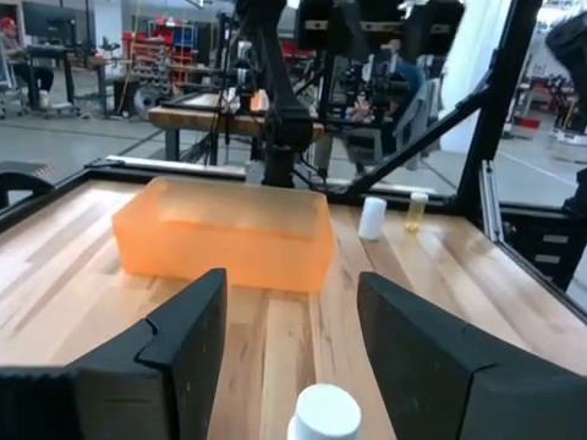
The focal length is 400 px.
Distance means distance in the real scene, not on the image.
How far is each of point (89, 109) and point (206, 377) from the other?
5824 mm

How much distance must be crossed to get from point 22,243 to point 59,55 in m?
4.892

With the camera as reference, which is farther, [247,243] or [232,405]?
[247,243]

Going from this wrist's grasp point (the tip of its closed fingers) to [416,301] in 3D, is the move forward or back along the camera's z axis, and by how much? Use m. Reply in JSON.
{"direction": "back", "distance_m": 0.022}

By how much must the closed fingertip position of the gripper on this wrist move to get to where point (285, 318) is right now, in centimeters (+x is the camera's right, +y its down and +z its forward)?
(-1.0, 8.2, 30.1)

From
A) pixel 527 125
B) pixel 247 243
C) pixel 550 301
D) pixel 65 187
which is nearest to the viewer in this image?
pixel 247 243

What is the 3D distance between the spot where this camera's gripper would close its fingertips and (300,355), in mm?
272

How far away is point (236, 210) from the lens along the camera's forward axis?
0.598 meters

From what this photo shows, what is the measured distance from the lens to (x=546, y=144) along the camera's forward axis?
4.750 m

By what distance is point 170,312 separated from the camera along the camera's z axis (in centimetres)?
7.7

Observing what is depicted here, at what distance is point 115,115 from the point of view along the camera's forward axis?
502.7 cm

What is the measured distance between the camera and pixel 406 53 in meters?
0.491

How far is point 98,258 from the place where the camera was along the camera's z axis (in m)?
0.471

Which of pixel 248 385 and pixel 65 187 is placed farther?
pixel 65 187

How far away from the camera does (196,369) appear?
74mm

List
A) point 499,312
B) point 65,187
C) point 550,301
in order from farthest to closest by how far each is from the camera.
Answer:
point 65,187 > point 550,301 > point 499,312

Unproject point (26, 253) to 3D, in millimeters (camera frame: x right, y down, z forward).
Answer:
(-328, 41, 458)

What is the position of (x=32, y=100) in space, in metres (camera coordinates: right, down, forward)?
(-3.131, -1.431, 4.488)

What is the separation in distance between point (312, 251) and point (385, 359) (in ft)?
1.132

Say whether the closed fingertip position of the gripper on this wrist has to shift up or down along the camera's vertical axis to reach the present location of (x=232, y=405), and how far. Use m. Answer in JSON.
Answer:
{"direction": "down", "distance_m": 0.122}

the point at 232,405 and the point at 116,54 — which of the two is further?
the point at 116,54

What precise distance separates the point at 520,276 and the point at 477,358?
0.587 metres

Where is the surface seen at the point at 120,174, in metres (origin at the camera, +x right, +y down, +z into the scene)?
(-0.337, -0.089, 0.744)

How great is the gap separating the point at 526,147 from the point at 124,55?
493.8 centimetres

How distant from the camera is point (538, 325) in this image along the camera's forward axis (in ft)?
1.513

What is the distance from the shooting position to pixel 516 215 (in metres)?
0.760

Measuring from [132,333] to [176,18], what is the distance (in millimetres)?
5001
